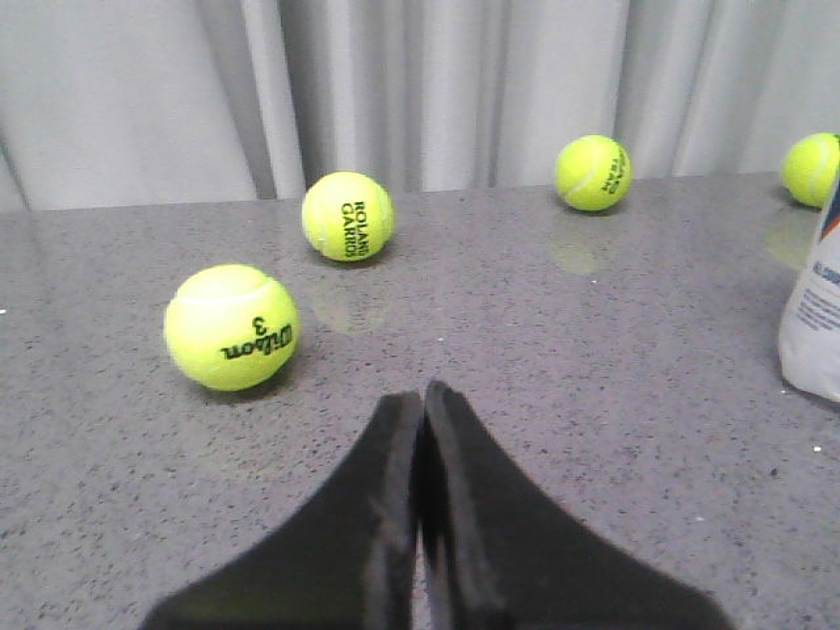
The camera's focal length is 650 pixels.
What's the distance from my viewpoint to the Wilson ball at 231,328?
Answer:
31.7 cm.
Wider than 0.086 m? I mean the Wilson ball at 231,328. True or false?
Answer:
False.
